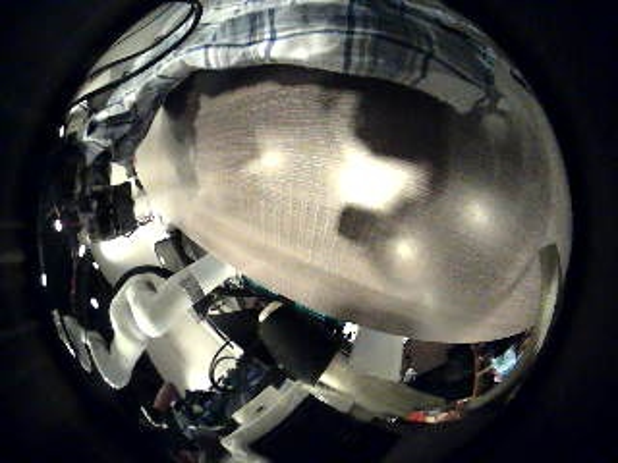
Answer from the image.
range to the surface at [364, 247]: 0.11 meters
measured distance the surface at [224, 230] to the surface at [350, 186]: 0.18 meters
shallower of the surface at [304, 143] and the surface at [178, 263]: The surface at [304, 143]
